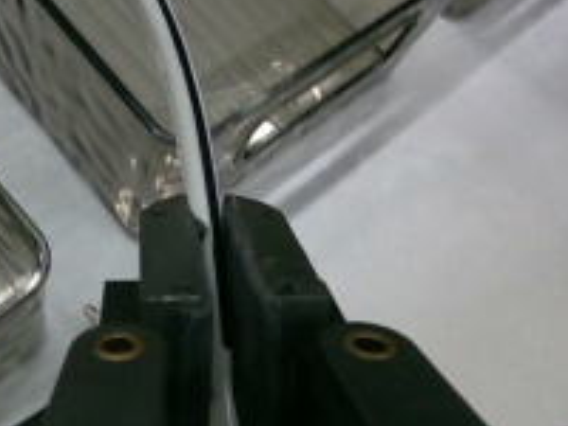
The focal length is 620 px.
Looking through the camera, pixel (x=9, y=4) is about 18 cm away.
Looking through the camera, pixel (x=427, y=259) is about 26 cm away.
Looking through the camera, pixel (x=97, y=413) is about 6 cm away.
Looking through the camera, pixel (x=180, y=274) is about 8 cm away.
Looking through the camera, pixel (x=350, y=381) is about 7 cm away.
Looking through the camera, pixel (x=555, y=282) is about 27 cm away.
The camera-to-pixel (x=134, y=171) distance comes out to 18 cm.
